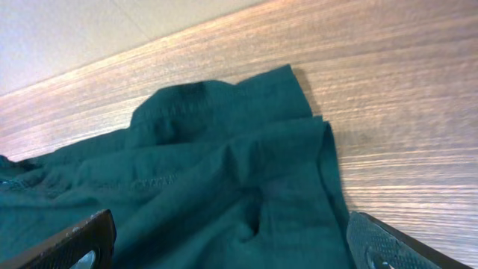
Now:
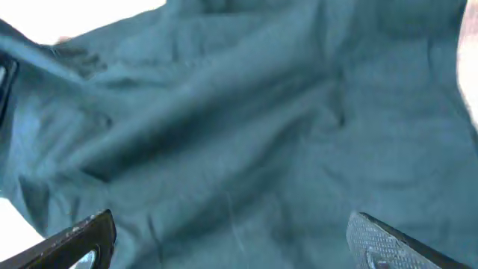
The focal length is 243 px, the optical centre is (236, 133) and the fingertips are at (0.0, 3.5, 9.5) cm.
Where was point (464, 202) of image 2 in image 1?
out of view
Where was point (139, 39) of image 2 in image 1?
[105, 162]
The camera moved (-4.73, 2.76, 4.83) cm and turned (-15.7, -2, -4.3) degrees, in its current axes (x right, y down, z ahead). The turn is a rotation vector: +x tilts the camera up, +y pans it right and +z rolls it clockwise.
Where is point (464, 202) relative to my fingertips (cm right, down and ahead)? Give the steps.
Same point in image 1: out of view, so can't triangulate
Depth by eye ≈ 14.7 cm
Right of the camera ≈ 14.0 cm
Down from the camera ≈ 4.2 cm
Offset = (right, down, depth) − fingertips = (14.0, 4.2, 14.7) − (0.0, 3.5, 9.5) = (14.0, 0.7, 5.2) cm
Between the fingers? no
